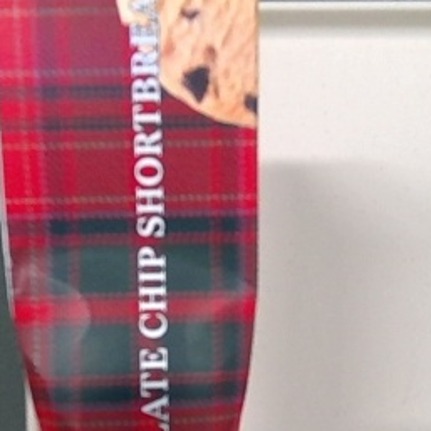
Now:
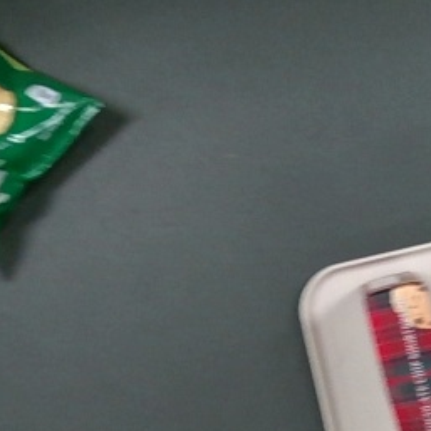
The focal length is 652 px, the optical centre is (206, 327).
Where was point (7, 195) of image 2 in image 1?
out of view
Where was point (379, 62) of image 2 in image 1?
out of view
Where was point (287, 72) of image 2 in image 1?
out of view
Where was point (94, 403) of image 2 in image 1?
out of view
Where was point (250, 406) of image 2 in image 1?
out of view
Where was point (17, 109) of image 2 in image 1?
out of view
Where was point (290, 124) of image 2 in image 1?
out of view
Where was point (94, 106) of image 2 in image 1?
out of view
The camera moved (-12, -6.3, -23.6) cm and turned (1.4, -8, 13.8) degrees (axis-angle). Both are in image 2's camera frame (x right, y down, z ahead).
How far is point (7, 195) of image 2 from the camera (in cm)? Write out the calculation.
Same point in image 1: out of view, so can't triangulate
Depth by eye ≈ 49.5 cm
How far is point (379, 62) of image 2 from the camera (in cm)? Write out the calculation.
Same point in image 1: out of view, so can't triangulate
Depth by eye ≈ 47.6 cm
